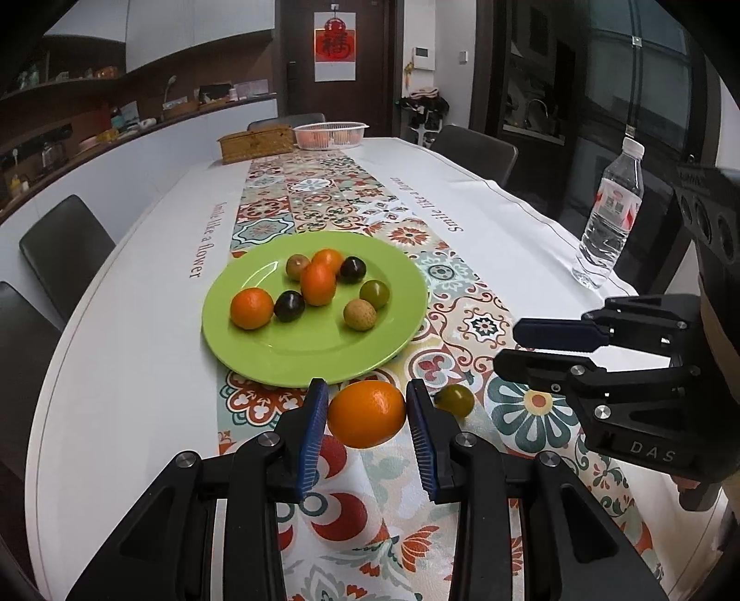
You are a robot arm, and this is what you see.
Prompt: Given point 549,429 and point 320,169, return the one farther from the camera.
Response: Point 320,169.

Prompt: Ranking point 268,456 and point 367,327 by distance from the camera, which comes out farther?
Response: Point 367,327.

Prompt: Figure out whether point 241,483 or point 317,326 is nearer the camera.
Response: Point 241,483.

